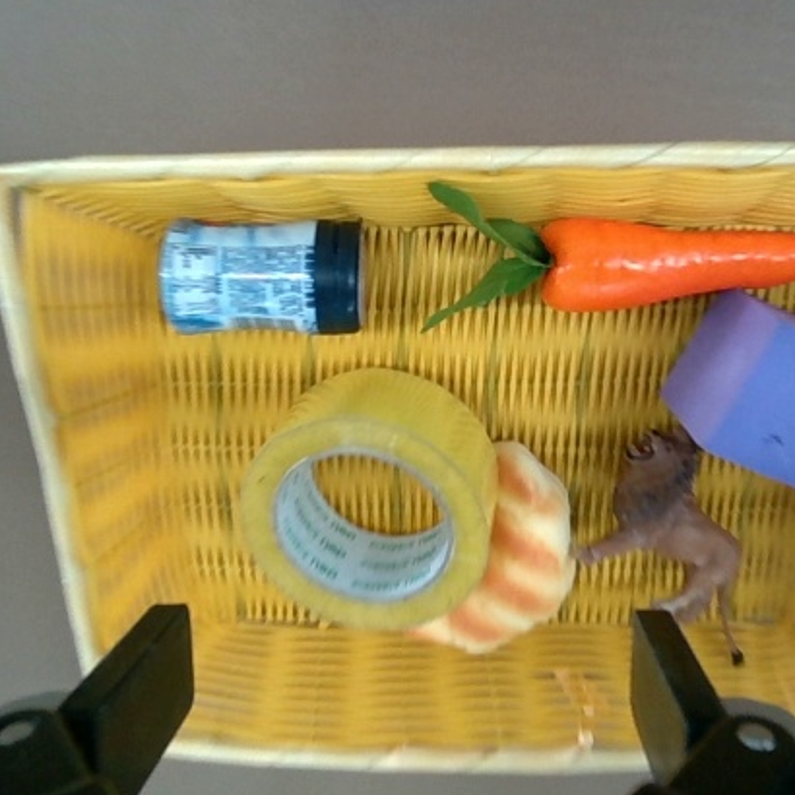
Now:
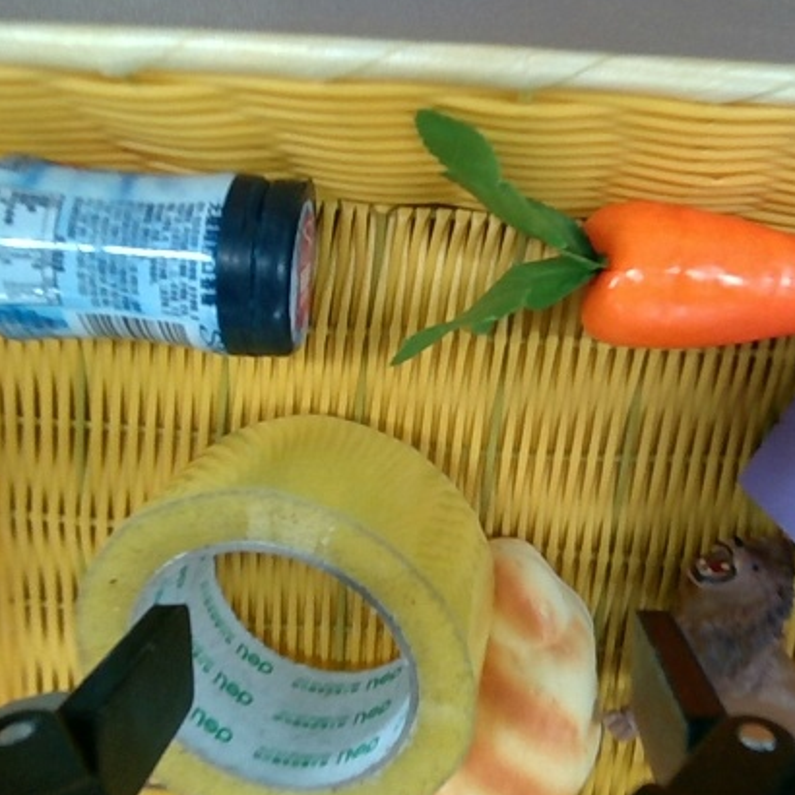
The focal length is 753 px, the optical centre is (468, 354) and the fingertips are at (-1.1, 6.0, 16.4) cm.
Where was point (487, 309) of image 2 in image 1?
[481, 294]
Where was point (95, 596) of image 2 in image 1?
[250, 489]
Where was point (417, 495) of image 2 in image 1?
[444, 415]
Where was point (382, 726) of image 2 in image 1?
[431, 561]
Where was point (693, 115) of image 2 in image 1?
[597, 175]
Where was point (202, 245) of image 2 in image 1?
[303, 271]
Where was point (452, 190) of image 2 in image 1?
[453, 216]
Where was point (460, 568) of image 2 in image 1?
[474, 459]
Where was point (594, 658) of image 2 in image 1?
[568, 516]
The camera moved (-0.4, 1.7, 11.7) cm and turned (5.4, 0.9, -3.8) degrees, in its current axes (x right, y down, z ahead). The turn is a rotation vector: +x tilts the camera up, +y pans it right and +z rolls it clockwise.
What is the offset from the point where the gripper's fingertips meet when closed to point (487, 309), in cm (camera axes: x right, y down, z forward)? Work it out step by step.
Match in image 1: (481, 294)
Lens distortion: small
Without the rotation = (481, 294) rotated by (-5.4, -0.9, 3.8) degrees = (471, 366)
Shift in y = 366 - 309 = 57 px
Pixels from centre = 366 - 354 = 12 px
Depth = (focal length * move down - pixels from centre * move ahead) / shift = (753 * 1.7 - 12 * 11.7) / 57 = (1280.1 - 140.4) / 57 = 1139.7 / 57 = 20.0 cm
Right of the camera = (x - centre x) * depth / focal length = (487 - 468) * 20.0 / 753 = 0.5 cm
Down from the camera = (y - centre y) * depth / focal length = (309 - 354) * 20.0 / 753 = -1.2 cm
Offset = (right, down, depth) - fingertips = (0.5, -1.2, 20.0) - (-1.1, 6.0, 16.4) = (1.6, -7.2, 3.6) cm
Between the fingers? no
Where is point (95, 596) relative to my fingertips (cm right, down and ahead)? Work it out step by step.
Match in image 1: (250, 489)
Lens distortion: small
Without the rotation = (250, 489) rotated by (-5.4, -0.9, 3.8) degrees = (221, 549)
Shift in x = 221 - 95 = 126 px
Pixels from centre = 221 - 468 = -247 px
Depth = (focal length * move right - pixels from centre * move ahead) / shift = (753 * (-0.4) - (-247) * 11.7) / 126 = (-301.2 - (-2889.9)) / 126 = 2588.7 / 126 = 20.5 cm
Right of the camera = (x - centre x) * depth / focal length = (95 - 468) * 20.5 / 753 = -10.2 cm
Down from the camera = (y - centre y) * depth / focal length = (596 - 354) * 20.5 / 753 = 6.6 cm
Offset = (right, down, depth) - fingertips = (-10.2, 6.6, 20.5) - (-1.1, 6.0, 16.4) = (-9.1, 0.6, 4.1) cm
Between the fingers? no
